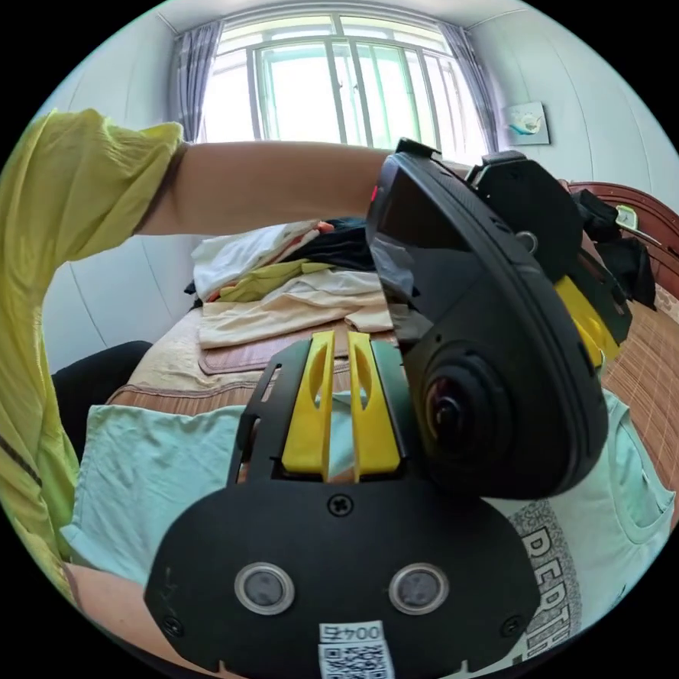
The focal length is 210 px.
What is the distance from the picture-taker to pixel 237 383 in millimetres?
278

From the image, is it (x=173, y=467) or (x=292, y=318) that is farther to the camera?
(x=292, y=318)

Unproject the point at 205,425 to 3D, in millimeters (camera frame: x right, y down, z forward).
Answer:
(-166, 103, 219)

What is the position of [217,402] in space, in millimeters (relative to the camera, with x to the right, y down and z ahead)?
(-164, 83, 250)

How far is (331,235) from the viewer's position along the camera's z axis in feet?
1.622

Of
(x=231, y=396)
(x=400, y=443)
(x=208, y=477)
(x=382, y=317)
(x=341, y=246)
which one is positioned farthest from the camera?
(x=341, y=246)

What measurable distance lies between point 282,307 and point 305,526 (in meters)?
0.416

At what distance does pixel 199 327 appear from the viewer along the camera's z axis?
0.406 meters

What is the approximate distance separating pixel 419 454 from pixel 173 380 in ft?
1.194

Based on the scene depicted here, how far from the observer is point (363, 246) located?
45.2cm

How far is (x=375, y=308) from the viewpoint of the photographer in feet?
1.263

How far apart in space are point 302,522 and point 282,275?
51.1 cm

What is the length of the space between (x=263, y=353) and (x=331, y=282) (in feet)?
0.670

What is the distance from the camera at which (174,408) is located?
238 mm

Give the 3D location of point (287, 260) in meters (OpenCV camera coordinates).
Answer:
(-0.132, -0.199, 0.511)

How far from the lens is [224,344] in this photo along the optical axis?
0.357m

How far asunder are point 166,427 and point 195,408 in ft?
0.166

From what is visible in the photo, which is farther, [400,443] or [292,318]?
[292,318]

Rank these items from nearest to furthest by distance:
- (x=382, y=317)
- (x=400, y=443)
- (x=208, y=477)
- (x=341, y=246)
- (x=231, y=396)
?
(x=400, y=443) → (x=208, y=477) → (x=231, y=396) → (x=382, y=317) → (x=341, y=246)

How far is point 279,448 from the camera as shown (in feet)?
0.202

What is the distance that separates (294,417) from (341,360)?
243 millimetres

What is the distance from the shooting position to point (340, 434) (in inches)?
7.76

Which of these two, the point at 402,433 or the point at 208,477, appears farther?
the point at 208,477
